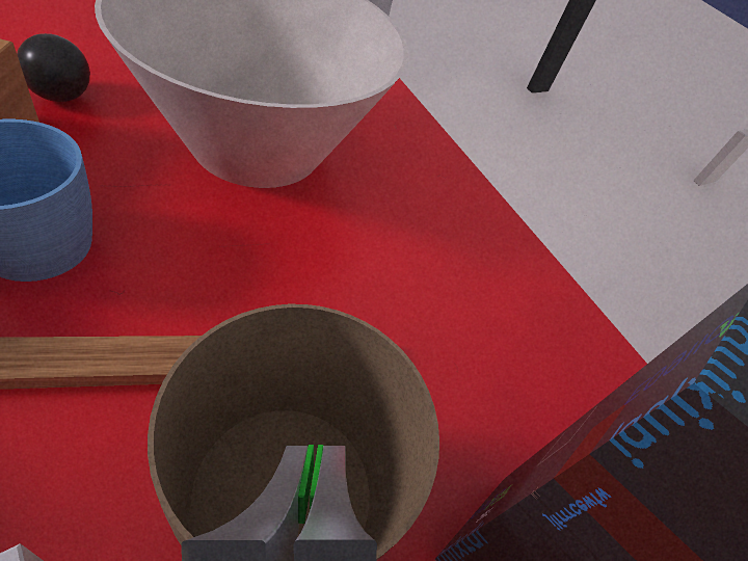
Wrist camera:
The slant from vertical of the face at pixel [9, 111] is 0 degrees.
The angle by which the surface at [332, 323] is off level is 90 degrees.
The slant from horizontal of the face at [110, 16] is 66 degrees.
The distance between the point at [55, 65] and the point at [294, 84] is 5.8 inches.
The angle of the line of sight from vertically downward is 41 degrees.
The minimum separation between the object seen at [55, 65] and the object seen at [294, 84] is 2.0 inches.
